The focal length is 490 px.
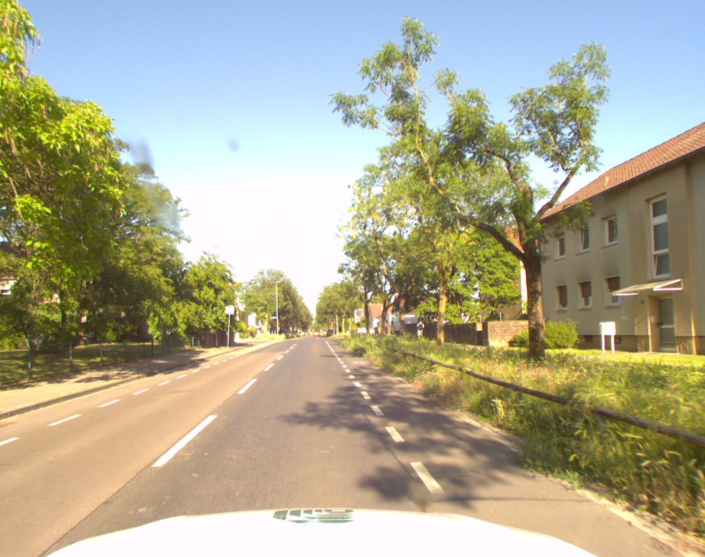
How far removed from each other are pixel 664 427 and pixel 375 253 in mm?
31417

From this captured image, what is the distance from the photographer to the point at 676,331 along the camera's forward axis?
1934 centimetres

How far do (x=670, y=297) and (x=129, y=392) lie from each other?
778 inches

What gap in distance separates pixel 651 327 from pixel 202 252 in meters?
29.5

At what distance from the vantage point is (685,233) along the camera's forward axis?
1919cm

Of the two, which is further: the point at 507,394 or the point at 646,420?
the point at 507,394

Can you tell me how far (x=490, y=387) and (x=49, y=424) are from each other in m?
7.46

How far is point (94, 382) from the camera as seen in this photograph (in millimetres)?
13207

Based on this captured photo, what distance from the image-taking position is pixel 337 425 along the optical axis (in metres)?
7.09

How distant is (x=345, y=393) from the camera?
420 inches

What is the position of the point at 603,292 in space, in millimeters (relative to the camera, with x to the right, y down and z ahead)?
(11394, 716, 23955)

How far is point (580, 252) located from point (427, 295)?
1779 cm

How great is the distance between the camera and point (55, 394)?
10.8m

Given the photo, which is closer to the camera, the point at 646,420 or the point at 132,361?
the point at 646,420

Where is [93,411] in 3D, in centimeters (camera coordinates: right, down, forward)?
(-494, 248, 865)

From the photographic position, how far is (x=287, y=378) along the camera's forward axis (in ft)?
44.3

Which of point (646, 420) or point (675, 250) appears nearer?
point (646, 420)

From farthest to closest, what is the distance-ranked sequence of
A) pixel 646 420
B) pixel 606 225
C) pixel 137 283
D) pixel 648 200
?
pixel 606 225, pixel 648 200, pixel 137 283, pixel 646 420

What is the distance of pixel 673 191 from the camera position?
779 inches

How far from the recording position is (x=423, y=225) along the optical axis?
21559 millimetres

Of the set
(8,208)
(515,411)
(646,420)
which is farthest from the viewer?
(8,208)

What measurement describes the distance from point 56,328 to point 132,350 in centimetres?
681

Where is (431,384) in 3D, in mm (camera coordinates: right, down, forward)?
(1614, 2252, 10471)
